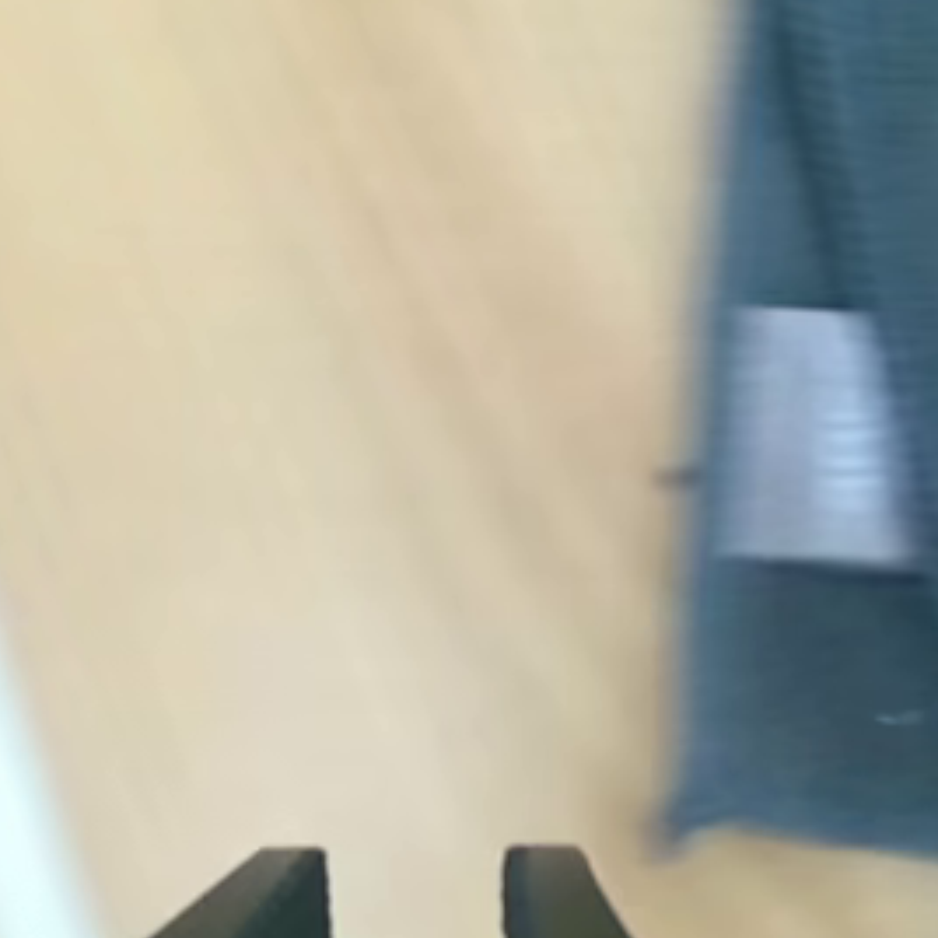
Q: What would you say the width of the small grey label near (813, 474) is?
A: 2.0 cm.
Q: How far from the camera would you say the small grey label near (813, 474) is?
1. 32.5 cm
2. 16.9 cm
A: 2
Q: Sanity check: how long is the small grey label near (813, 474) really?
1. 6.2 cm
2. 3.2 cm
A: 2
